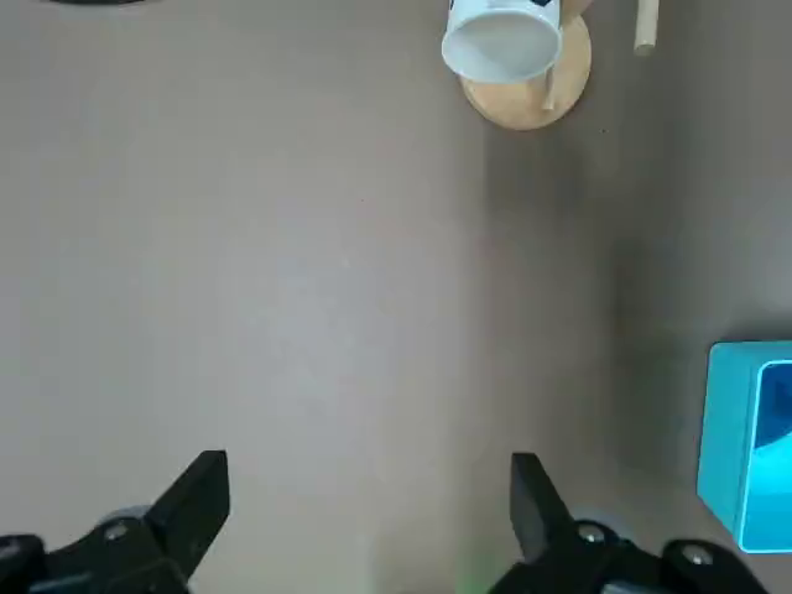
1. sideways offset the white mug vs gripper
Right 8.0 cm.
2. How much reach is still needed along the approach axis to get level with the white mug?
23.3 cm.
